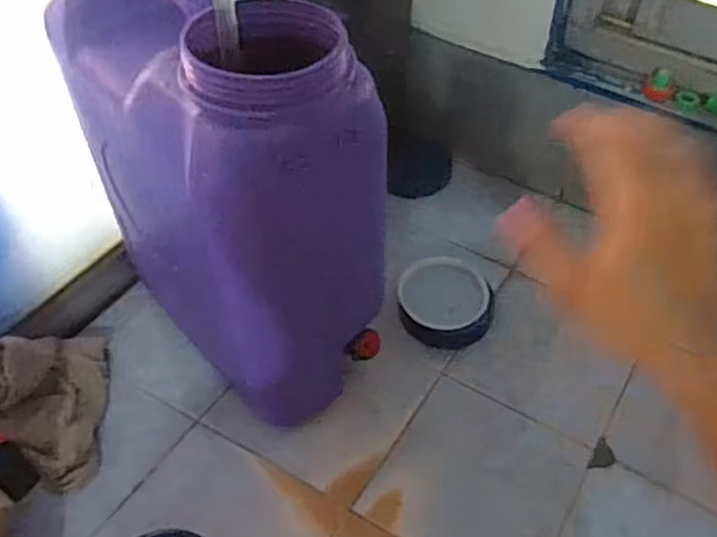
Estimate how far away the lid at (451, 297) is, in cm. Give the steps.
Endpoints: (396, 303), (494, 303)
Real size ~ 12.3 cm
Size in the image = 494 - 396 = 98 px
Focal length ~ 700 px
Depth = focal length * real size / size in the image = 700 * 12.3 / 98 = 87.9 cm
